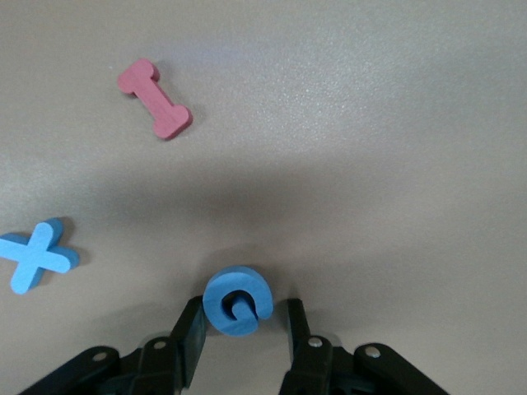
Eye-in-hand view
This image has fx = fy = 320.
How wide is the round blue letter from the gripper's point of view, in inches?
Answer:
1.3
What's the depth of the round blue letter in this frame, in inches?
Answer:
5.5
